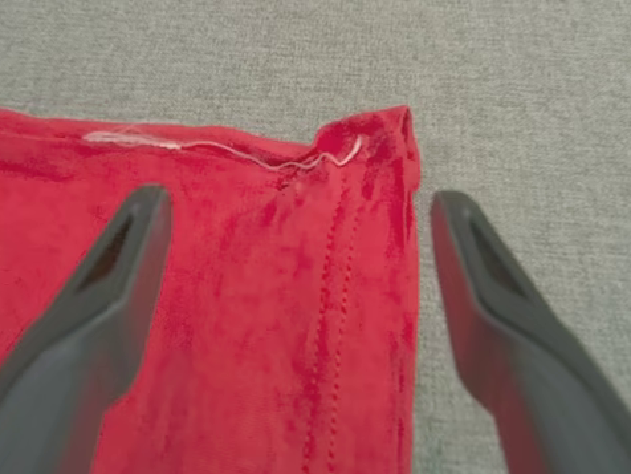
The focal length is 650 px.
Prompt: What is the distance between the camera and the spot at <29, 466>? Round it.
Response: 6 cm

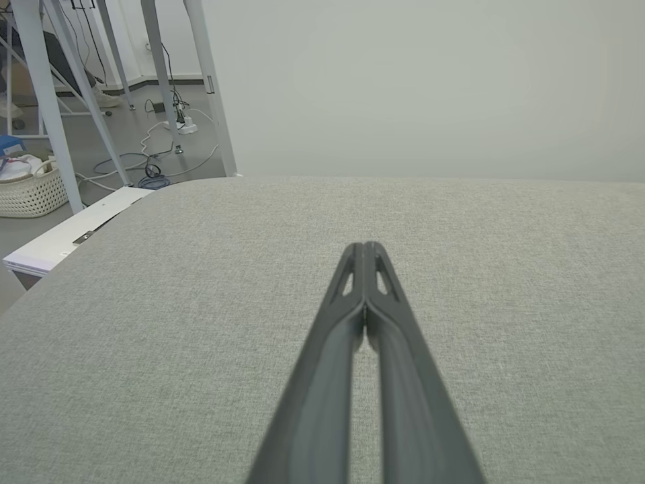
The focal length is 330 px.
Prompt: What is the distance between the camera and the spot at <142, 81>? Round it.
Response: 267 cm

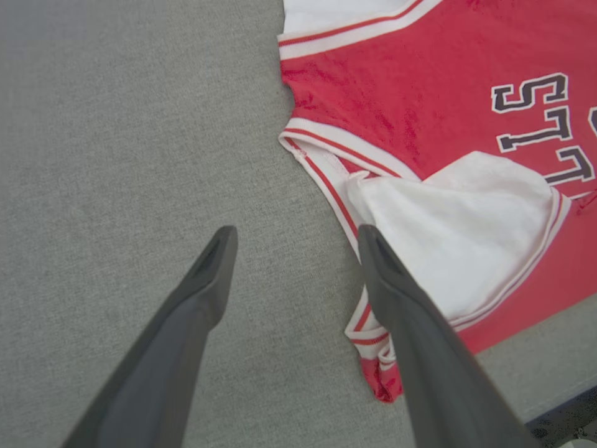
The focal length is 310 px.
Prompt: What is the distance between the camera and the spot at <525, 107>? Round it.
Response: 22 cm

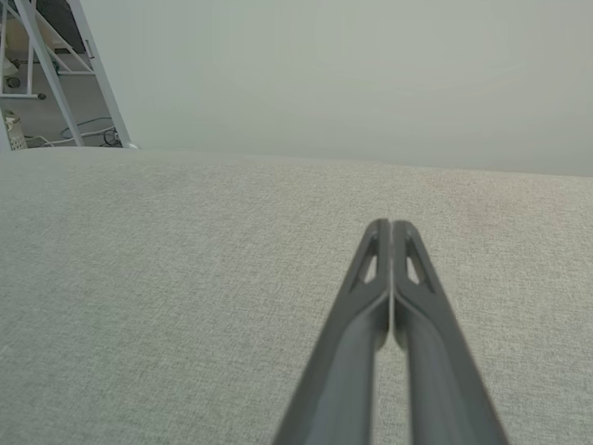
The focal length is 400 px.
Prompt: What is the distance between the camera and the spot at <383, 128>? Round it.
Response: 69 cm

